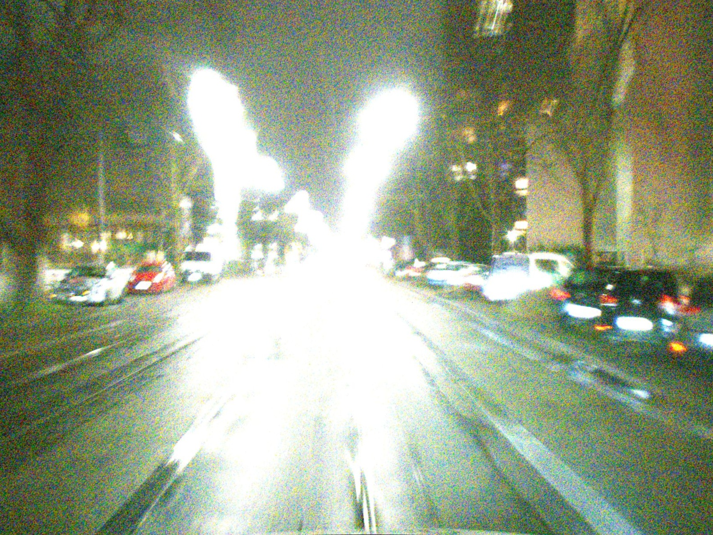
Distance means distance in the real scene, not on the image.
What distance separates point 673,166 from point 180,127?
25.4 meters

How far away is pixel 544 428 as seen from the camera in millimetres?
6906

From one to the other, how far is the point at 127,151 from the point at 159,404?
75.6 m

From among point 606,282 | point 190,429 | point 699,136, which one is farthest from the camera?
point 699,136

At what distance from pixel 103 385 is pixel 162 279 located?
25.8 m

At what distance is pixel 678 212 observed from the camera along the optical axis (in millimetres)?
32661

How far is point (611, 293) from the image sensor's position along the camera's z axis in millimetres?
12799

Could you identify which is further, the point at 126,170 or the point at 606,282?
the point at 126,170

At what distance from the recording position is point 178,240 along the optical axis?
3981 cm

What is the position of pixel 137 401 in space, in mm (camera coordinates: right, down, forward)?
(-2381, 1387, 7859)

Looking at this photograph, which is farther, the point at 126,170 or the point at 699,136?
the point at 126,170

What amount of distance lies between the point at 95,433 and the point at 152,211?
7143 centimetres

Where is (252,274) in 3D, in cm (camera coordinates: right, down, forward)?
(-949, 65, 6611)

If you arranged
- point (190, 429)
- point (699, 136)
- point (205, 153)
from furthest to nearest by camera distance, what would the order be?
point (205, 153) → point (699, 136) → point (190, 429)

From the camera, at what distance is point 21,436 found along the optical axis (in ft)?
21.2

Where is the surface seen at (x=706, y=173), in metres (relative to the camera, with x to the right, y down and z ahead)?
(15.73, -4.05, 32.13)

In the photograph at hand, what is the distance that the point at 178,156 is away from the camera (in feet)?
130

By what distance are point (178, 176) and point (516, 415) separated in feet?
109

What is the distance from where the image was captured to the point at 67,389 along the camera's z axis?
8.68 meters

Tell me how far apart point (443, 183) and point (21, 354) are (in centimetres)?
3621

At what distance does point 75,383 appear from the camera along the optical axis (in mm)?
9230

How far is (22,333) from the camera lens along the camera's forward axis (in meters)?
16.3

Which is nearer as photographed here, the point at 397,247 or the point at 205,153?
the point at 205,153
